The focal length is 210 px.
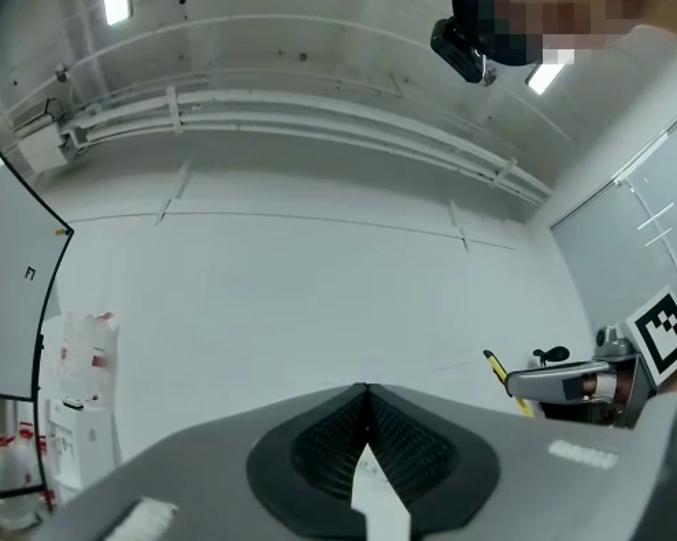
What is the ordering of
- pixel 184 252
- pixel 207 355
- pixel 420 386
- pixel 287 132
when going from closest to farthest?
pixel 207 355 < pixel 420 386 < pixel 184 252 < pixel 287 132

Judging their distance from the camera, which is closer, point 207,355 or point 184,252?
point 207,355

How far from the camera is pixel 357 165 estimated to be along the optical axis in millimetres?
1836

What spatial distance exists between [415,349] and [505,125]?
9.723 ft

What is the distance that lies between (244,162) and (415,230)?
5.038 ft

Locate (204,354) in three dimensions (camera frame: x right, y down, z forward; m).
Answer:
(-0.693, 0.410, 0.927)

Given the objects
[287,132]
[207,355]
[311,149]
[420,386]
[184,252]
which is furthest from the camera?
[311,149]

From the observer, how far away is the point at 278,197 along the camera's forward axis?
1.48 metres

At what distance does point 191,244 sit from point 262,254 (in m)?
0.48

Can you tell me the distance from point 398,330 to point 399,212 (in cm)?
97.2

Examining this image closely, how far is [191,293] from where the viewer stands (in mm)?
1056

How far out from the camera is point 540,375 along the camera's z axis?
123mm

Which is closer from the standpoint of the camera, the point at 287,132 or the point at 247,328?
the point at 247,328

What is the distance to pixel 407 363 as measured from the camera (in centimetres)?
106.6

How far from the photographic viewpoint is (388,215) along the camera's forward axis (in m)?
1.59

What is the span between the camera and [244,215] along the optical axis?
4.452 ft

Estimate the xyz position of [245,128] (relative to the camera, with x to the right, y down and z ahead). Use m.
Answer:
(-0.681, -1.030, 1.311)

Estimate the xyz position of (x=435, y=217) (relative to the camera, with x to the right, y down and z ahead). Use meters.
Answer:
(0.845, -0.489, 1.695)

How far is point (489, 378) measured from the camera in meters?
1.07

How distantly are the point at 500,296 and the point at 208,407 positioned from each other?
215.3 cm

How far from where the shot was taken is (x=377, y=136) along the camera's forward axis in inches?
55.07

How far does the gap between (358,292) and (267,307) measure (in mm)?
526

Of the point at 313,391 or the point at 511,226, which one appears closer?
the point at 313,391
